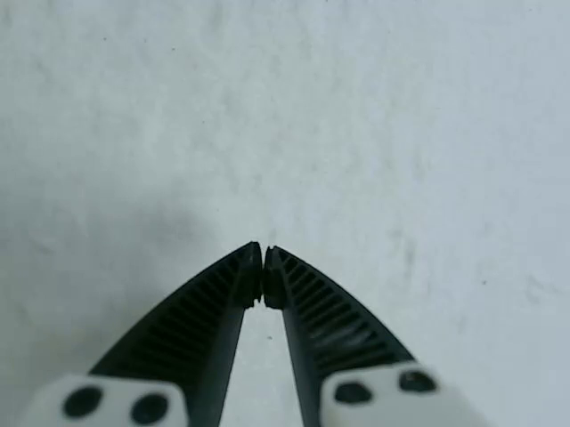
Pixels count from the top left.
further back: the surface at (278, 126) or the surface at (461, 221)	the surface at (461, 221)
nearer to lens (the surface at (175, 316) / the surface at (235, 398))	the surface at (175, 316)
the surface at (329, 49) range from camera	19.5 cm
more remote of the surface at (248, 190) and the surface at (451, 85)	the surface at (451, 85)
